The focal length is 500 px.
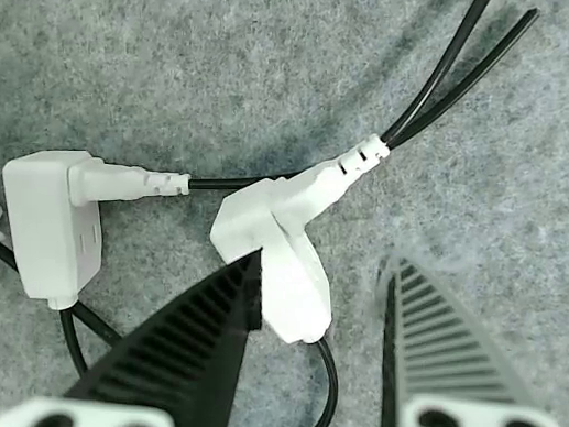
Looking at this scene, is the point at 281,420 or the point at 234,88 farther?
the point at 281,420

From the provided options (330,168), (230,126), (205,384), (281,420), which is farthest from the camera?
(281,420)

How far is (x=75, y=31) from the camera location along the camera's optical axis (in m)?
0.166

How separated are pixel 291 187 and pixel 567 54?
9.1 cm

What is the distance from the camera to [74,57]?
169mm

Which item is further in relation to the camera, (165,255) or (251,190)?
(165,255)

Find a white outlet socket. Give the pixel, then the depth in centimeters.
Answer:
(48, 220), 16.1 centimeters

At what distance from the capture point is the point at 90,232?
0.584 feet

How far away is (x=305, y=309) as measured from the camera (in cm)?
15.4

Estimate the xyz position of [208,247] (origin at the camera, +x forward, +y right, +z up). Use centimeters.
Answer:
(18.3, -2.8, -1.2)

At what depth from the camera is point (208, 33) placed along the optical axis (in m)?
0.160

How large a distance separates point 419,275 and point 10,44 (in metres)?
0.156

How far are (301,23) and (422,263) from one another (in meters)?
0.090

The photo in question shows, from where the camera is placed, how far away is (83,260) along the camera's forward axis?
0.173 meters

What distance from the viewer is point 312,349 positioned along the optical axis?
0.190 m

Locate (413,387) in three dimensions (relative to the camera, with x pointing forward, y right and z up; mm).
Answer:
(83, 21, -28)

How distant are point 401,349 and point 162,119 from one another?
0.117 meters

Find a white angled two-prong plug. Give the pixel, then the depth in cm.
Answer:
[275,249], 14.6 cm

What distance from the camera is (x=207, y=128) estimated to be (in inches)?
6.68
